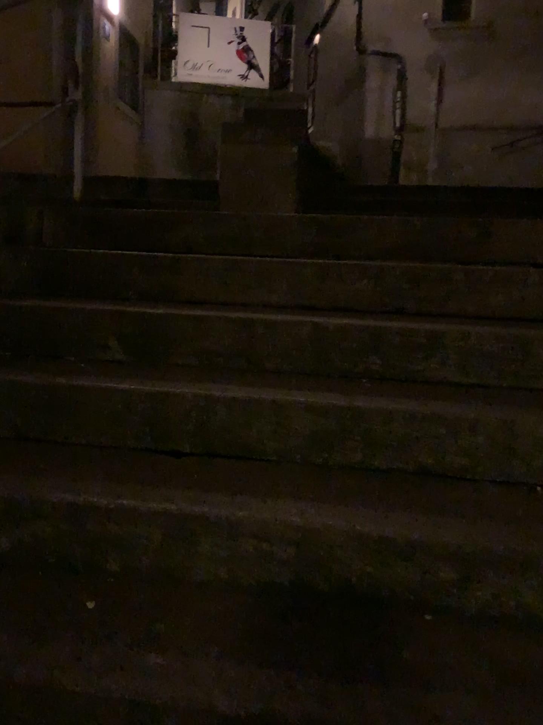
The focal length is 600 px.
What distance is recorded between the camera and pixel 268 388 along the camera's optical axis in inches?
62.3

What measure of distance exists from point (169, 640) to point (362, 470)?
0.60 metres

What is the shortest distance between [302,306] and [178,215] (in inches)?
34.1

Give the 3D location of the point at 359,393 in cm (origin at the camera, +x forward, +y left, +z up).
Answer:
(153, -23, -10)

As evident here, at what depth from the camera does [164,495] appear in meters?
1.27

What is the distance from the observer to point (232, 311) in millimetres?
1926

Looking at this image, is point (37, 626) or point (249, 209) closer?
point (37, 626)

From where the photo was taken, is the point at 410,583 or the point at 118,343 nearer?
the point at 410,583

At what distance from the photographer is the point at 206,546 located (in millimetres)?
1220

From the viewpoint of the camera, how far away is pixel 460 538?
1.17 m

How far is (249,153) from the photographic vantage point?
3811 millimetres

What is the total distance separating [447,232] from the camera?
7.50 ft

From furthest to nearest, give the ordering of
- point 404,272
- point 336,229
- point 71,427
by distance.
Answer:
1. point 336,229
2. point 404,272
3. point 71,427

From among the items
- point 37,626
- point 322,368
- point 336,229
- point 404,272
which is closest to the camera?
point 37,626

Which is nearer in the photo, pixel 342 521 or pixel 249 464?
pixel 342 521

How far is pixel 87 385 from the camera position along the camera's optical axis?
1569mm

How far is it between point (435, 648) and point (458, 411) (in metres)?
0.58

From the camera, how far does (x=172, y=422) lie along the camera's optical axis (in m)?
1.53

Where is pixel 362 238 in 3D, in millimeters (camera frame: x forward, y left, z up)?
(2293, -350, 445)

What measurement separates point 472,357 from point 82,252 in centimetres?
150

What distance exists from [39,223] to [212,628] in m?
1.99

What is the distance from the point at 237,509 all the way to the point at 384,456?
42 cm

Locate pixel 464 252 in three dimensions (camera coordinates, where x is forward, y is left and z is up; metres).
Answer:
(2.17, -0.70, 0.37)
